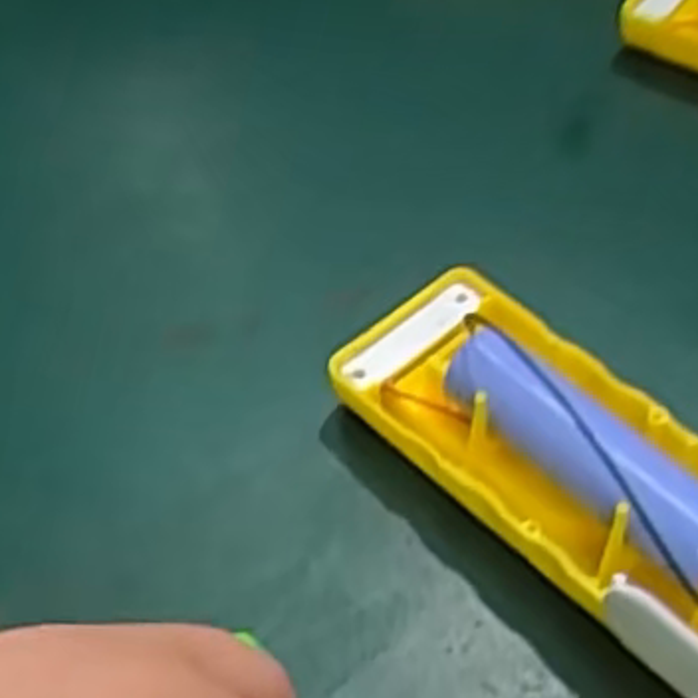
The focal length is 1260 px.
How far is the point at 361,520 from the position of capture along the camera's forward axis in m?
0.269

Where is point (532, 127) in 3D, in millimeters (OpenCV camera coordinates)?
(49, -59, 333)

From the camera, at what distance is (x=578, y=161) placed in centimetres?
32.8

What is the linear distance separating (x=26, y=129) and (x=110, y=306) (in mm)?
71

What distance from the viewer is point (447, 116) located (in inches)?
13.28

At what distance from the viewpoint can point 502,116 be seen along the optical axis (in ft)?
1.104

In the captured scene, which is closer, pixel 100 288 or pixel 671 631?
pixel 671 631

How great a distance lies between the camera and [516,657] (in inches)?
9.86

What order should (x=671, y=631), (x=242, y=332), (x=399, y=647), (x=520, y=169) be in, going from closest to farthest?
1. (x=671, y=631)
2. (x=399, y=647)
3. (x=242, y=332)
4. (x=520, y=169)

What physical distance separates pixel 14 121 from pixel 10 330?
0.241 ft

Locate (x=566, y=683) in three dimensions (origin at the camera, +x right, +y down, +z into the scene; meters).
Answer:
(0.042, 0.064, 0.248)

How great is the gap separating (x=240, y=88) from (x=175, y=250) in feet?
0.181

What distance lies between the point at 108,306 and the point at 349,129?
82 mm

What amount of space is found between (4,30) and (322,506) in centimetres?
18.2

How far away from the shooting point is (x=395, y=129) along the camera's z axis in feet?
1.096

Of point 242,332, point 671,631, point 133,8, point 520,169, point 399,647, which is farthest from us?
point 133,8

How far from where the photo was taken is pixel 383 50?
350 millimetres

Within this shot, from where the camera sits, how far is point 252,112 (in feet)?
1.101

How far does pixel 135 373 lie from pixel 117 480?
29mm

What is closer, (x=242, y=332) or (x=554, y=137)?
(x=242, y=332)

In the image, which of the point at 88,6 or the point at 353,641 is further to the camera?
the point at 88,6

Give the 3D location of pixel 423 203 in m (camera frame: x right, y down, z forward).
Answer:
(0.019, -0.038, 0.324)

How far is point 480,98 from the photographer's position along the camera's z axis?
341 mm
